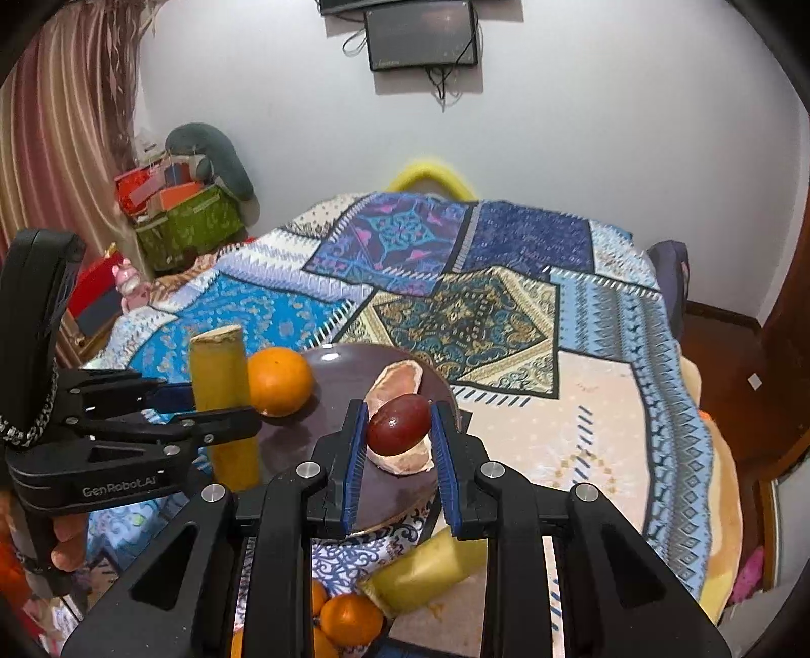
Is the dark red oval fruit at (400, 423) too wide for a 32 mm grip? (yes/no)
no

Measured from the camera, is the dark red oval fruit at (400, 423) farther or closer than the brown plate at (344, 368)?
closer

